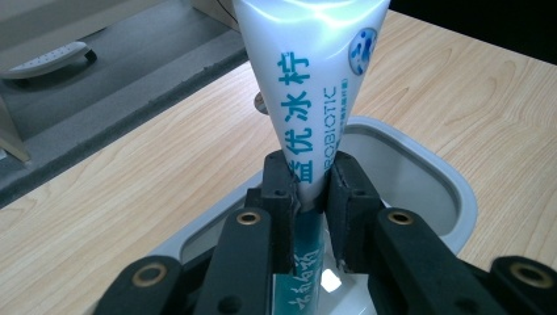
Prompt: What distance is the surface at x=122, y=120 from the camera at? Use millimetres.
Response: 1242 millimetres.

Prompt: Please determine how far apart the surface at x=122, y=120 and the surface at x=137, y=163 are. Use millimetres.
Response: 1108 millimetres.

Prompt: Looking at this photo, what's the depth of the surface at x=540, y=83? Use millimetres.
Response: 303 millimetres.

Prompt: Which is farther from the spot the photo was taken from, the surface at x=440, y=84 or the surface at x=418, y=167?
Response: The surface at x=440, y=84.

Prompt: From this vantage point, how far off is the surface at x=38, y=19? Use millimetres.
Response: 945 millimetres.

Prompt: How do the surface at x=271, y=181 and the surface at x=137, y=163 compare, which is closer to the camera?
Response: The surface at x=271, y=181.

